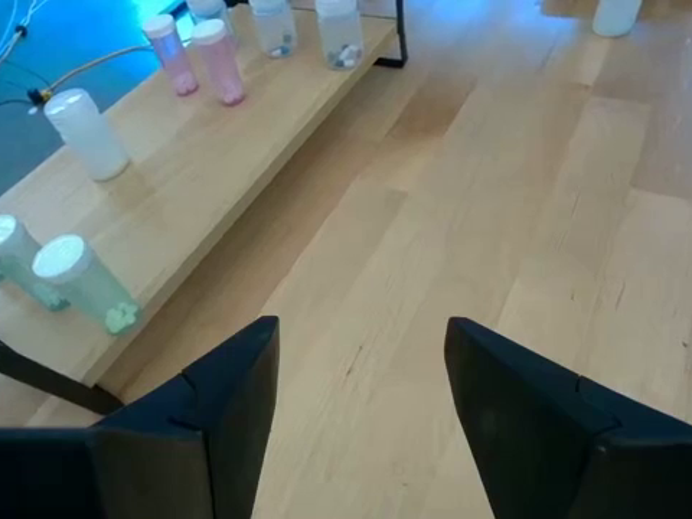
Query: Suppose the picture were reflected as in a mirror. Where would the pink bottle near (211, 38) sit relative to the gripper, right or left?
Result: Right
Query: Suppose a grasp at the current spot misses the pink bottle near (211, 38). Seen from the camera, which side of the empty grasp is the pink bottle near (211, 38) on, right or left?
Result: Left
